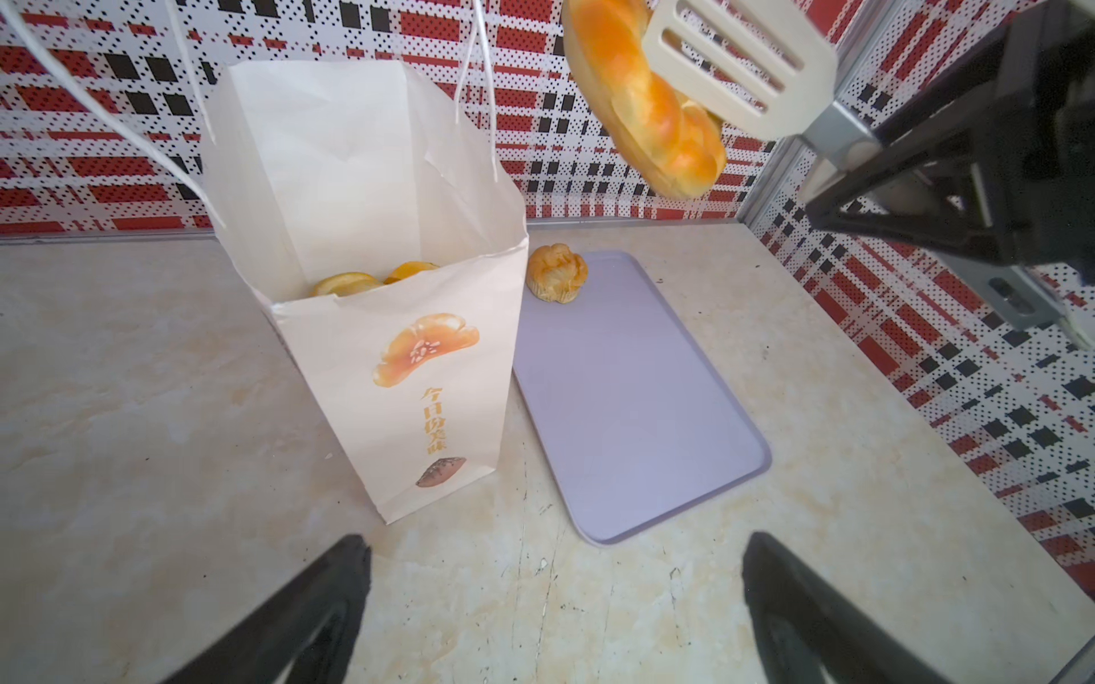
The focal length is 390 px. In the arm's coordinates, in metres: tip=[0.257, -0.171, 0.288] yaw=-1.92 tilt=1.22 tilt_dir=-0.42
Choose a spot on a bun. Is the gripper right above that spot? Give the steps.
Bun: pixel (667, 134)
Going straight down, the gripper lands at: (480, 670)
Offset right in the picture ~ 0.037 m
Offset up in the picture ~ 0.135 m
Picture right, in the arm's axes = (cos(yaw), sin(yaw)) = (cos(-1.92), sin(-1.92)) = (-0.342, -0.940)
Picture up, in the arm's axes = (-sin(yaw), cos(yaw)) = (0.940, -0.342)
Move = offset right * picture right + offset up * picture up = 0.037 * (-0.342, -0.940) + 0.135 * (0.940, -0.342) = (0.114, -0.081) m
Goal = tip + move = (0.257, -0.171) + (0.114, -0.081) = (0.371, -0.252) m
Distance to move = sqrt(0.114**2 + (-0.081)**2) = 0.140 m
Lined up (within 0.02 m)? 0.140 >= 0.02, so no
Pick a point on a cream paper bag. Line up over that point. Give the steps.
Cream paper bag: pixel (351, 172)
Going straight down, the gripper lands at: (480, 670)
Offset right in the picture ~ -0.155 m
Offset up in the picture ~ 0.286 m
Picture right, in the arm's axes = (cos(yaw), sin(yaw)) = (cos(-1.92), sin(-1.92)) = (-0.342, -0.940)
Picture up, in the arm's axes = (-sin(yaw), cos(yaw)) = (0.940, -0.342)
Move = offset right * picture right + offset up * picture up = -0.155 * (-0.342, -0.940) + 0.286 * (0.940, -0.342) = (0.322, 0.048) m
Goal = tip + move = (0.257, -0.171) + (0.322, 0.048) = (0.579, -0.123) m
Distance to move = sqrt(0.322**2 + 0.048**2) = 0.326 m
Already lined up (within 0.02 m)? 0.326 >= 0.02, so no
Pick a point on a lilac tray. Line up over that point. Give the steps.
Lilac tray: pixel (652, 440)
Going straight down, the gripper lands at: (480, 670)
Offset right in the picture ~ 0.172 m
Offset up in the picture ~ 0.196 m
Picture right, in the arm's axes = (cos(yaw), sin(yaw)) = (cos(-1.92), sin(-1.92)) = (-0.342, -0.940)
Picture up, in the arm's axes = (-sin(yaw), cos(yaw)) = (0.940, -0.342)
Move = offset right * picture right + offset up * picture up = 0.172 * (-0.342, -0.940) + 0.196 * (0.940, -0.342) = (0.125, -0.229) m
Goal = tip + move = (0.257, -0.171) + (0.125, -0.229) = (0.382, -0.400) m
Distance to move = sqrt(0.125**2 + (-0.229)**2) = 0.261 m
Already lined up (within 0.02 m)? 0.261 >= 0.02, so no
